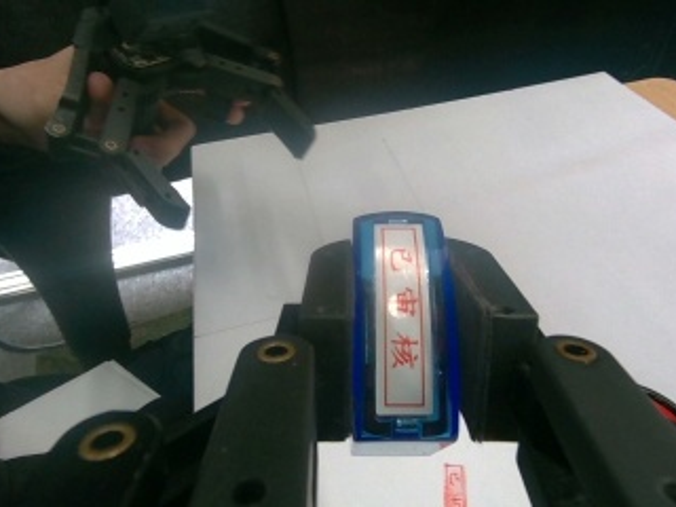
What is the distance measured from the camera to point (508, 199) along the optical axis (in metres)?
0.400

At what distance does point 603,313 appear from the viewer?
31.0cm

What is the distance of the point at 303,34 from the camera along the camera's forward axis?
1101 mm

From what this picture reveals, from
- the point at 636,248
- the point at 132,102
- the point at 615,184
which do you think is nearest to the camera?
the point at 132,102

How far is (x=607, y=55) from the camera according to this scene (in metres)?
1.138

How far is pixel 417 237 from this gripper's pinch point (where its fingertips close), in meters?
0.022

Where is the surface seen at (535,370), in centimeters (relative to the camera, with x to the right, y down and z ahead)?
(3.0, 1.8, 6.9)

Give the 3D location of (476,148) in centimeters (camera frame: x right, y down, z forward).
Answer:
(13.9, -10.5, 45.6)

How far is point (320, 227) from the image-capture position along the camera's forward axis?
39.8 cm

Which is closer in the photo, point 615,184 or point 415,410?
point 415,410

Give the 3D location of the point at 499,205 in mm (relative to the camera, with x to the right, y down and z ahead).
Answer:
(141, -42, 396)

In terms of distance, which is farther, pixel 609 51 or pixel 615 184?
pixel 609 51

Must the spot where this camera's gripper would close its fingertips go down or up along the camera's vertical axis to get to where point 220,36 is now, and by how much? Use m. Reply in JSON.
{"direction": "up", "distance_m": 0.134}

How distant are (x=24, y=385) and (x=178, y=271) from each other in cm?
95.5

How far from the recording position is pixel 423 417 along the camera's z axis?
0.266ft

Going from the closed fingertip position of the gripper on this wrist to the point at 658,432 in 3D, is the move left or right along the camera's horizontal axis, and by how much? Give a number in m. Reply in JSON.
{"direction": "right", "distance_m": 0.025}

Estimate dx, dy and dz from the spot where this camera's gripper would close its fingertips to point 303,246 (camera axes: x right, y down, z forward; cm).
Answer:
(-4.2, -1.2, 27.3)

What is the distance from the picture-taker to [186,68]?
10.21 inches

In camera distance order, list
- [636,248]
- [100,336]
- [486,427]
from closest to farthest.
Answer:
[486,427] → [636,248] → [100,336]

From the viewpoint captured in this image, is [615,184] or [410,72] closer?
[615,184]

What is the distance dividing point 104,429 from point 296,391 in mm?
25

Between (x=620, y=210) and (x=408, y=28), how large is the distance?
2.860ft

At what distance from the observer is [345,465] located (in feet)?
0.847

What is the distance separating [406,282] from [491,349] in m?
0.021

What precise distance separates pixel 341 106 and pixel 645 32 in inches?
30.75

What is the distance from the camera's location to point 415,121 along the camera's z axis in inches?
19.70

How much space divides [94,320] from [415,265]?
1.545ft
